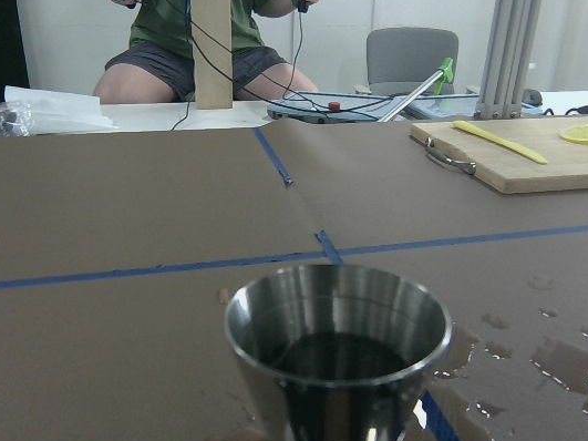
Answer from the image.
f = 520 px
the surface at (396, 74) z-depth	2.423m
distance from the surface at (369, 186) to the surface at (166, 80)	1.155m
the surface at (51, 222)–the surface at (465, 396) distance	0.370m
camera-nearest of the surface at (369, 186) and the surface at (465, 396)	the surface at (465, 396)
